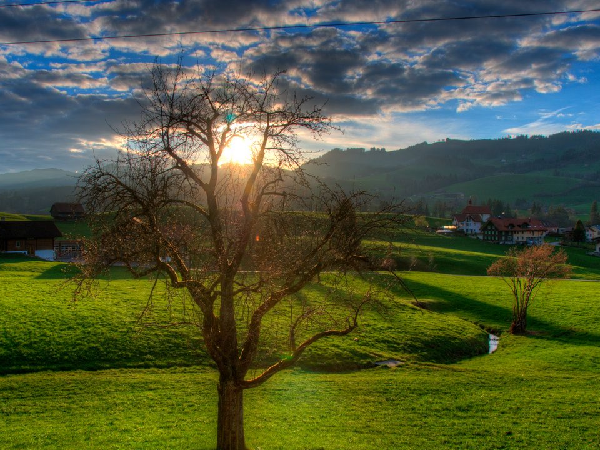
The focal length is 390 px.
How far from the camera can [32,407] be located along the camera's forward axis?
49.8 ft

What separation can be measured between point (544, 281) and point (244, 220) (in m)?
52.8

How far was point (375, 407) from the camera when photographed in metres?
17.8

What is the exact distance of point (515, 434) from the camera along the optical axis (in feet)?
52.8

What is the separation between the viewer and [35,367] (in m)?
19.5

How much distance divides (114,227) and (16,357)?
16143 millimetres

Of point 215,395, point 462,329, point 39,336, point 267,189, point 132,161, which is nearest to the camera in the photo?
point 132,161

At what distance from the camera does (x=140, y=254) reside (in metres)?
10.0

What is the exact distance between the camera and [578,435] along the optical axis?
16131 millimetres

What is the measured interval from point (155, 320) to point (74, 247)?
5124cm

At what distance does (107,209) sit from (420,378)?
18872 millimetres

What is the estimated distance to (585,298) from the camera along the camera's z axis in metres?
45.1

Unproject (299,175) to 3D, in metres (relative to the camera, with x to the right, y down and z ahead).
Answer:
(-0.04, -1.32, 10.59)

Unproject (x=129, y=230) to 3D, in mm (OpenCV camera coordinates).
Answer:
(-4610, 158, 10159)

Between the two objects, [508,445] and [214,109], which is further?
[508,445]

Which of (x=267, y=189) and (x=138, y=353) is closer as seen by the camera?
(x=267, y=189)

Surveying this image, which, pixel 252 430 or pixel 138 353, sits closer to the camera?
pixel 252 430

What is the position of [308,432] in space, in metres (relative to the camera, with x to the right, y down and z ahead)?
(0.28, 7.96, 15.10)

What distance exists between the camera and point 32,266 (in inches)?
1911

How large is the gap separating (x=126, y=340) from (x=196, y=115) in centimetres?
1878

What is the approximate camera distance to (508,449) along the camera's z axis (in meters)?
14.8

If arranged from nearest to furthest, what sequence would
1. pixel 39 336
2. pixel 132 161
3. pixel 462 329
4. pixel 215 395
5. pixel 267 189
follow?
pixel 132 161 < pixel 267 189 < pixel 215 395 < pixel 39 336 < pixel 462 329

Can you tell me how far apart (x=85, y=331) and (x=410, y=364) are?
67.6 ft
